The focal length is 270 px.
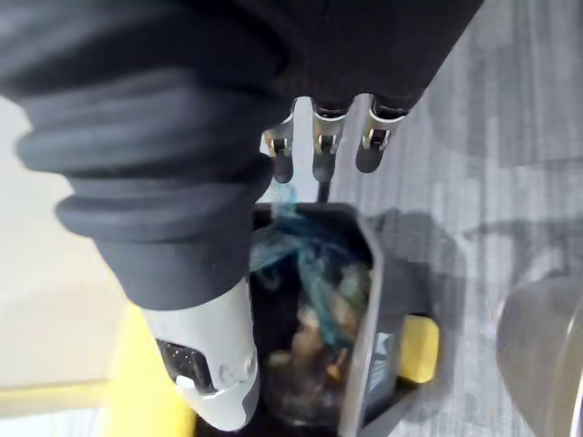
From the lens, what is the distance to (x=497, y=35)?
0.632m

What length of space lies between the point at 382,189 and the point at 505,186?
25.2cm

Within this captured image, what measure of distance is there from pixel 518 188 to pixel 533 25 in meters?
0.383

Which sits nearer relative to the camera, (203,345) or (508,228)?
(203,345)

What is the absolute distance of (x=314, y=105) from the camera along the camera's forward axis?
0.449 ft

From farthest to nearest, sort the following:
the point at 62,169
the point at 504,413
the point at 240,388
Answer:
1. the point at 504,413
2. the point at 240,388
3. the point at 62,169

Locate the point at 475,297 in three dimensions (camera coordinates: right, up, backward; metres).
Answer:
(0.370, -0.135, -0.530)

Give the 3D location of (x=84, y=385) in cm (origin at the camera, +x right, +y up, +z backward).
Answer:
(-25.8, -20.4, -35.2)

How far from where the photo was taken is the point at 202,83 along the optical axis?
4.3 cm

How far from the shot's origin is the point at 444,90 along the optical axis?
680 millimetres

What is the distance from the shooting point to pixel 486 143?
591 millimetres

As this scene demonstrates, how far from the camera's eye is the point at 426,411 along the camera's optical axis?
20.70 inches

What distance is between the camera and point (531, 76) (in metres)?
0.568

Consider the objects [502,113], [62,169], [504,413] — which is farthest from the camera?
[502,113]

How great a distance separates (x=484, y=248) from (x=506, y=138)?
0.236 metres

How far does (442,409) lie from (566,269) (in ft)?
1.082

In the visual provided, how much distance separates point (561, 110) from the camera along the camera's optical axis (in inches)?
20.53

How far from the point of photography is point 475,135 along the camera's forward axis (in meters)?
0.608

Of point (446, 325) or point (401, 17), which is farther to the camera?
point (446, 325)

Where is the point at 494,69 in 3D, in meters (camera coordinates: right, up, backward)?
(0.475, 0.357, -0.618)

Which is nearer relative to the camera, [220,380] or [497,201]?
[220,380]

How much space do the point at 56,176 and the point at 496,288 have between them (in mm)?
734

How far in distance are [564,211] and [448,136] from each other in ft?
0.894
